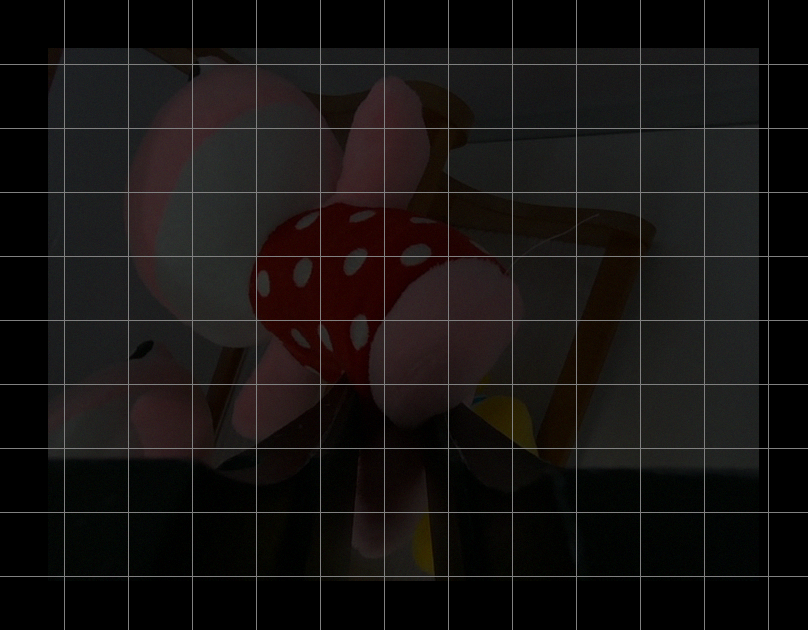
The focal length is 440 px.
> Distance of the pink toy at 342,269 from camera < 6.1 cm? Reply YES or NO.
NO.
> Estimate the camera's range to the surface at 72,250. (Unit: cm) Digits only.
43.4
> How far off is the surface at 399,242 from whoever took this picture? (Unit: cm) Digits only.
10.9
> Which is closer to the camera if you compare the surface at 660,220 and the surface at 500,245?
surface at 660,220
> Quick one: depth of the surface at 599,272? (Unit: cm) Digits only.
26.8
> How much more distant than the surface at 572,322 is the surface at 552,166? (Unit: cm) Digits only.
4.4
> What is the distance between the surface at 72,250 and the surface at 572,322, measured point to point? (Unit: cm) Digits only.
47.5
